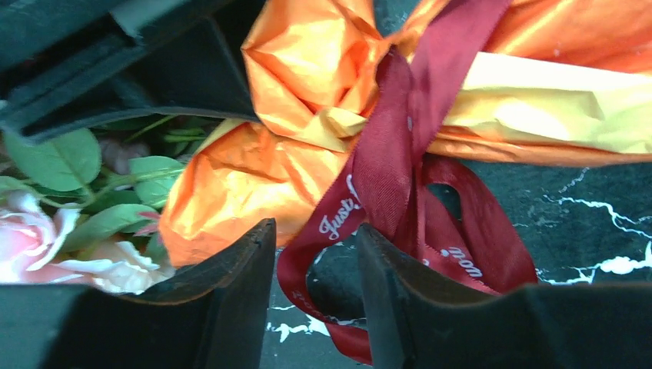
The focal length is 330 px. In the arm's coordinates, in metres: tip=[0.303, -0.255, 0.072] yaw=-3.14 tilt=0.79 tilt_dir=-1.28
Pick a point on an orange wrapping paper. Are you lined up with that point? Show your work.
Orange wrapping paper: at (261, 174)
Spot straight below the gripper: (315, 226)
Offset right in the picture ≈ -0.028 m
Offset up in the picture ≈ 0.022 m
Picture right, in the arm's axes = (cos(yaw), sin(yaw)) = (cos(-3.14), sin(-3.14)) = (-1.000, -0.002)
Picture up, in the arm's axes = (-sin(yaw), cos(yaw)) = (0.002, -1.000)
Move = offset right × picture right + offset up × picture up = -0.028 × (-1.000, -0.002) + 0.022 × (0.002, -1.000) = (0.028, -0.022) m
Target = tip + move = (0.303, -0.255) + (0.028, -0.022) = (0.331, -0.277) m
Distance to move = √(0.028² + (-0.022)²) = 0.036 m
Lined up (within 0.02 m)? 0.036 ≥ 0.02, so no
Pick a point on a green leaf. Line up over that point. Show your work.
Green leaf: at (116, 217)
Spot straight below the gripper: (315, 226)
Offset right in the picture ≈ -0.097 m
Offset up in the picture ≈ 0.001 m
Picture right, in the arm's axes = (cos(yaw), sin(yaw)) = (cos(-3.14), sin(-3.14)) = (-1.000, -0.002)
Picture up, in the arm's axes = (-sin(yaw), cos(yaw)) = (0.002, -1.000)
Move = offset right × picture right + offset up × picture up = -0.097 × (-1.000, -0.002) + 0.001 × (0.002, -1.000) = (0.097, -0.001) m
Target = tip + move = (0.303, -0.255) + (0.097, -0.001) = (0.400, -0.256) m
Distance to move = √(0.097² + (-0.001)²) = 0.097 m
Already lined up (within 0.02 m)? 0.097 ≥ 0.02, so no
